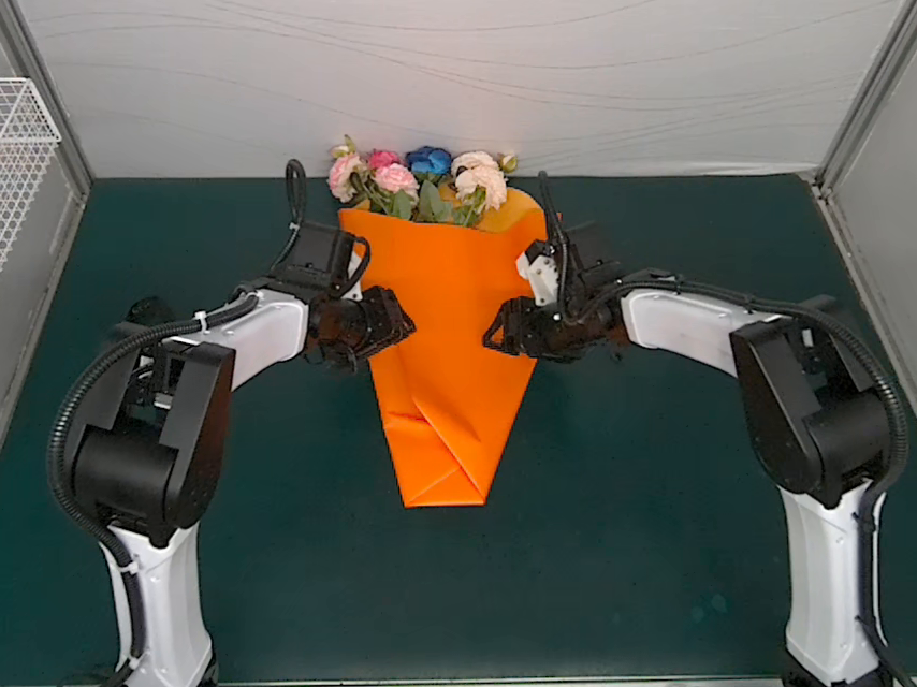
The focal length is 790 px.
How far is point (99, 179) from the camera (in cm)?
124.0
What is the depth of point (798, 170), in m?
1.279
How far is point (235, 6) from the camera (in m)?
1.032
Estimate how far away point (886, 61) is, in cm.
109.5
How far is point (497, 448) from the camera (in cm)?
94.1
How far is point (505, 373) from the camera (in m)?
0.997
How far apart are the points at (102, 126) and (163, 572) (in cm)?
81.3
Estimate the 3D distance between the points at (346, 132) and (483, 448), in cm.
53.7
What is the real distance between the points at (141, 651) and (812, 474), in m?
0.520
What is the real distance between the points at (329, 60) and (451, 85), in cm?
18.0
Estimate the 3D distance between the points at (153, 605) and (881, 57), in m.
1.119
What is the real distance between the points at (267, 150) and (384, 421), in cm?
49.0
